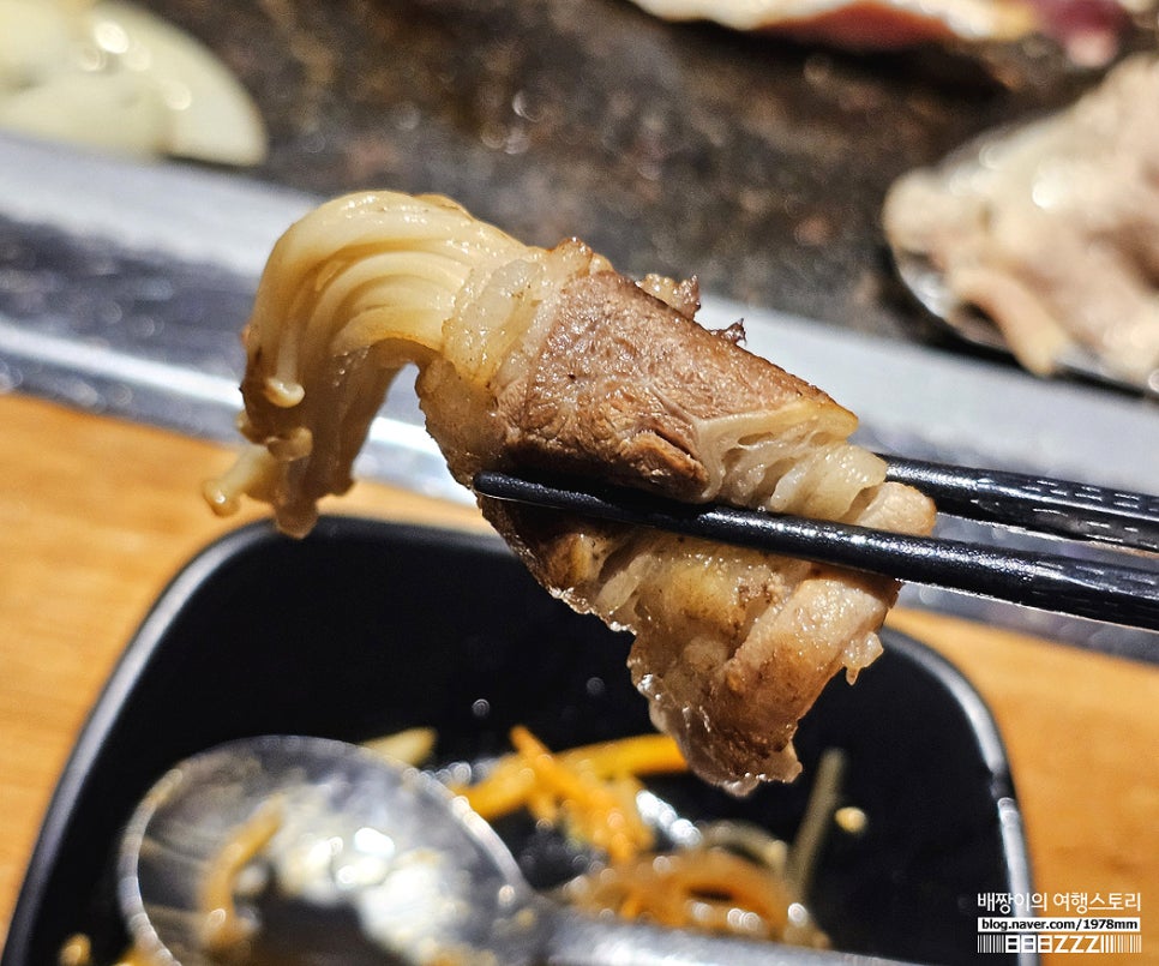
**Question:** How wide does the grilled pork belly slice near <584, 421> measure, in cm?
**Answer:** about 3.4 centimeters

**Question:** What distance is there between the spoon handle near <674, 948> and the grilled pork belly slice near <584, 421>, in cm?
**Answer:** about 7.6 centimeters

